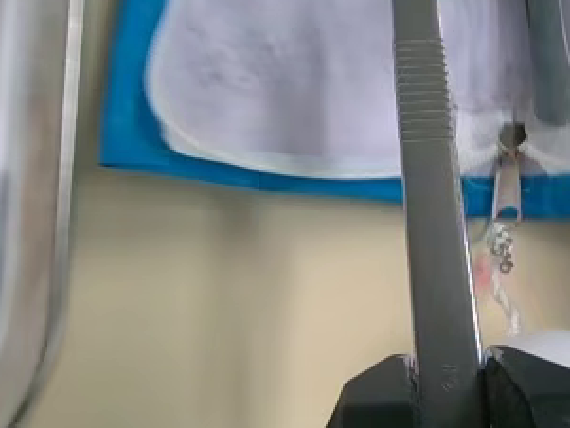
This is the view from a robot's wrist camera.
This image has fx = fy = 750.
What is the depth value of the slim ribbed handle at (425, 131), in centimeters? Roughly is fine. Roughly 12cm.
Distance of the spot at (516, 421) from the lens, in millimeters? Around 78mm.
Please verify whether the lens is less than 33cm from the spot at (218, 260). yes
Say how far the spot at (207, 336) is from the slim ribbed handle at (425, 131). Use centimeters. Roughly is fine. Just about 7cm.
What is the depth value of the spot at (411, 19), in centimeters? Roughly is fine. 14cm.
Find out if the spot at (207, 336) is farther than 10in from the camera no
